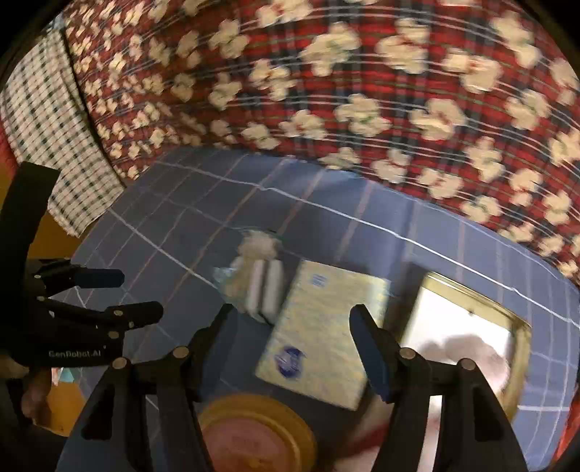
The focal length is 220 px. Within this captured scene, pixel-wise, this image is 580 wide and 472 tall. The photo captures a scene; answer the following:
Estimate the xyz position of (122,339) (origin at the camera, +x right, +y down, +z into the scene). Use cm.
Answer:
(-10.0, 5.9, 9.4)

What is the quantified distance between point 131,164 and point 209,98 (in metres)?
0.619

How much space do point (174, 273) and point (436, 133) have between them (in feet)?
1.413

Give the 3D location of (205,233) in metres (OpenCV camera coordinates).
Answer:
(-0.133, -0.006, 0.335)

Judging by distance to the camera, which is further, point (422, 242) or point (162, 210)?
point (162, 210)

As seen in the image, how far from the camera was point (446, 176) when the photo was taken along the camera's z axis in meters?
0.287

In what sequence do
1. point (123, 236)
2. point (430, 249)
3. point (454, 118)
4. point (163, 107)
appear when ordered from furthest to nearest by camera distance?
point (163, 107)
point (123, 236)
point (430, 249)
point (454, 118)

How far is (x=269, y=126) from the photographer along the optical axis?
368mm

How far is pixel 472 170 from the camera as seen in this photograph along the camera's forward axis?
250 millimetres

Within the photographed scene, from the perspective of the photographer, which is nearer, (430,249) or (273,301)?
(273,301)

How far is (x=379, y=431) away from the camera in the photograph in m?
0.141

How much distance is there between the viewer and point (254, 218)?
343 mm

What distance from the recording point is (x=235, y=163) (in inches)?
17.41

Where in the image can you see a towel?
[47, 145]

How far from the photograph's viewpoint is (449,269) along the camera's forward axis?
0.850ft

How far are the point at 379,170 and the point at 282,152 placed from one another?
7.37 inches

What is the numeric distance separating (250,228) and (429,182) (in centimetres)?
30.6

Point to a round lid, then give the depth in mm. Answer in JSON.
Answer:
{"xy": [257, 432], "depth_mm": 132}

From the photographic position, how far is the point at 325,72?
0.241 m
